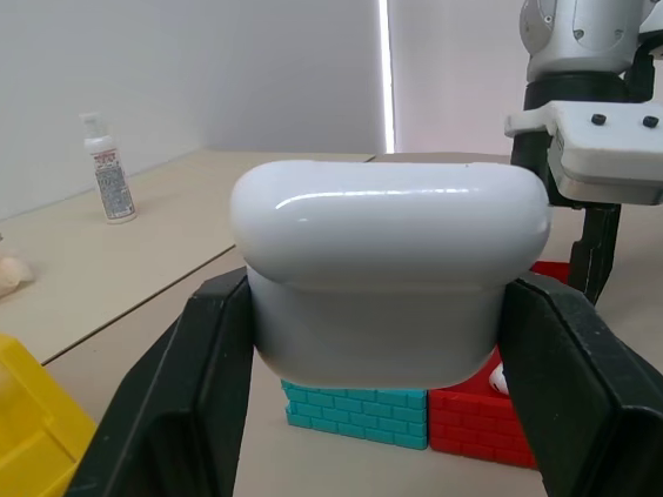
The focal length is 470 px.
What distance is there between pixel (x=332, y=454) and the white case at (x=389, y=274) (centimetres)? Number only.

16.6

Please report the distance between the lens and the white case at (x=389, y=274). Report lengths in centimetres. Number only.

7.7

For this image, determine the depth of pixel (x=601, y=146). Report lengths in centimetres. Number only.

18.0

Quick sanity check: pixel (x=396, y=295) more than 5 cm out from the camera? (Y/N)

Y.

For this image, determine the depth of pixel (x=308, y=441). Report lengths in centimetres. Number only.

22.4

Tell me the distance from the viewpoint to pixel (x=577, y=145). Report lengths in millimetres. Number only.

183

